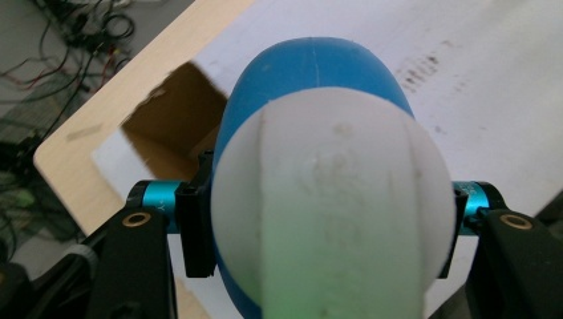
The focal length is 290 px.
- I'd like to know which is nearer the camera: the surface at (28,114) or the surface at (124,91).
- the surface at (124,91)
- Between the surface at (43,201) and the surface at (376,47), which is nearer the lens?
- the surface at (376,47)
- From the camera, how far is the surface at (117,16)? Measure in cm.
- roughly 129 cm
- At what distance from the camera does the surface at (550,169) appear? Measure in cm.
- roughly 38 cm
- I want to know how far the surface at (45,197) is from the camera. Measure in cm.
- roughly 115 cm
- I need the actual distance from the surface at (28,114) to the surface at (43,201), not the on-screen one. Measure in cm.
- roughly 41 cm
